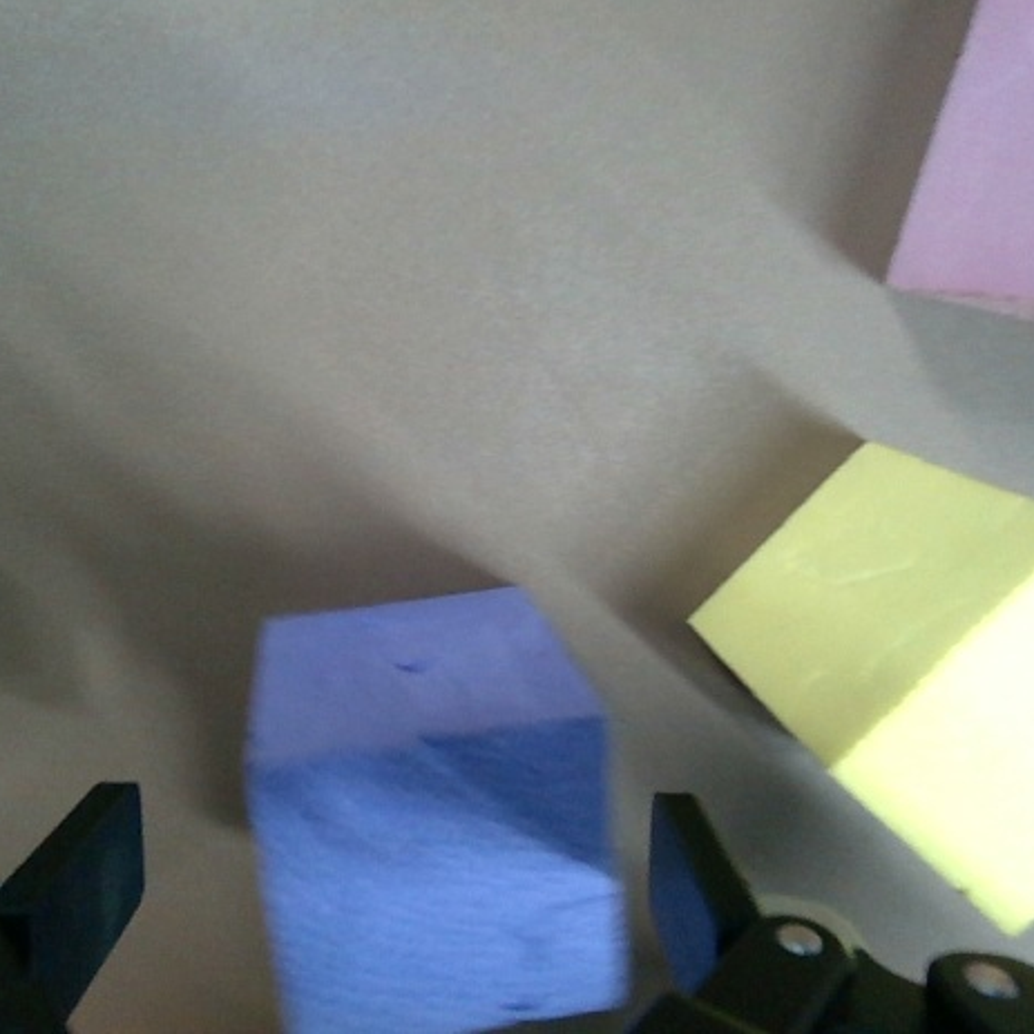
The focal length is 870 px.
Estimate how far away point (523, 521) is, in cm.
19.3
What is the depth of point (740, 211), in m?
0.181
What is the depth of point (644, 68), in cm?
17.0
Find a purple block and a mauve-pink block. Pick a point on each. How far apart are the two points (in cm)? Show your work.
Purple block: at (427, 755), depth ≈ 13.7 cm
Mauve-pink block: at (1032, 219), depth ≈ 15.1 cm
Offset in the image plane ≈ 13.9 cm
Depth offset = 15.1 - 13.7 = 1.4 cm
Straight-line distance = √(offset in the image plane² + depth offset²) = √(13.9² + 1.4²) = 14.0 cm
